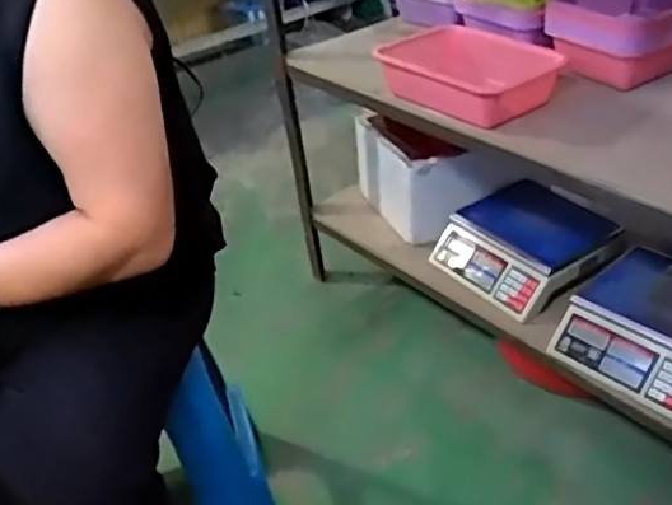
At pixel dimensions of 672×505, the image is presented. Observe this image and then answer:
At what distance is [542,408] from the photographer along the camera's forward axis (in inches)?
52.57

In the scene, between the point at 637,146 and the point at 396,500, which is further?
the point at 396,500

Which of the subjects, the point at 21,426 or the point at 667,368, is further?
the point at 667,368

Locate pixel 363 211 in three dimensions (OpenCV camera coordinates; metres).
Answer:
(0.063, -0.090, 1.624)

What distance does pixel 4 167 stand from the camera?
0.707m

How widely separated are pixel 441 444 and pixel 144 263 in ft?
2.579

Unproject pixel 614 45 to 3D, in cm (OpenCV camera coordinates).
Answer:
(42.6, -31.7, 109.2)

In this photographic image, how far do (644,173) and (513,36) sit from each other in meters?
0.420

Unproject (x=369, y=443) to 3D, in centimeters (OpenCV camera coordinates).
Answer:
(6.3, 35.9, 132.4)

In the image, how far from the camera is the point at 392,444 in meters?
1.319

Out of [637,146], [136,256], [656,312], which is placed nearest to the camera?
[136,256]

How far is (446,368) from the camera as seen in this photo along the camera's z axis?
4.722ft

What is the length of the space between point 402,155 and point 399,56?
0.300 metres

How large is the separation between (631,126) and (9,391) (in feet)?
2.917

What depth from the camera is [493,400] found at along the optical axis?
1.362 metres

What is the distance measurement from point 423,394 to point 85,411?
74.4 cm

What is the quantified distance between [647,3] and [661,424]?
0.732 m

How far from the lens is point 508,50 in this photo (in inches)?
48.85

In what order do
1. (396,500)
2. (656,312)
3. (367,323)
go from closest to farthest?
(656,312), (396,500), (367,323)

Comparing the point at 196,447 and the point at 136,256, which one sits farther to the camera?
the point at 196,447

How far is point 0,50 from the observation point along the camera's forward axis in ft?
2.199

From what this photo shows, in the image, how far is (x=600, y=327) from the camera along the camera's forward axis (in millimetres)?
1156

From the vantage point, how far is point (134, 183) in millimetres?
689
